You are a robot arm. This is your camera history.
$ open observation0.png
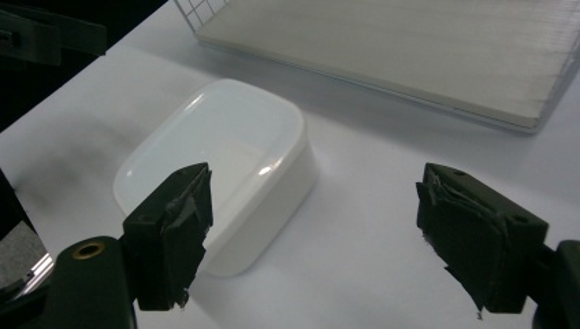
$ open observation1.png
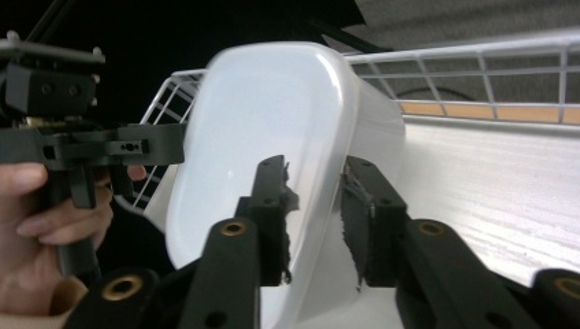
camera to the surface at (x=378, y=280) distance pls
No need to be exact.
about 79mm
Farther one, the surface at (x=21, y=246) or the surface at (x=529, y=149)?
the surface at (x=529, y=149)
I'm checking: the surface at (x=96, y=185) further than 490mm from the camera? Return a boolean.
false
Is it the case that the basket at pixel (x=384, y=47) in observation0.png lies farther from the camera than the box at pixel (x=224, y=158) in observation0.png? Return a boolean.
true
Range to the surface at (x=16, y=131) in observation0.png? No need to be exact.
about 424mm
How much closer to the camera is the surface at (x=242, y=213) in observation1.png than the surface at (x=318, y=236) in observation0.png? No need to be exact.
132mm
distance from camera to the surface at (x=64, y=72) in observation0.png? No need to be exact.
about 503mm
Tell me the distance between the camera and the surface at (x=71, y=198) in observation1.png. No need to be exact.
about 202mm
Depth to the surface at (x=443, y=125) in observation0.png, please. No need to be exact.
about 231mm
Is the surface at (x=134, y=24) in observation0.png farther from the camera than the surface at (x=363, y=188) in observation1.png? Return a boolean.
true
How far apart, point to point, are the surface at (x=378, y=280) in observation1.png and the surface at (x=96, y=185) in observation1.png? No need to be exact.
about 204mm
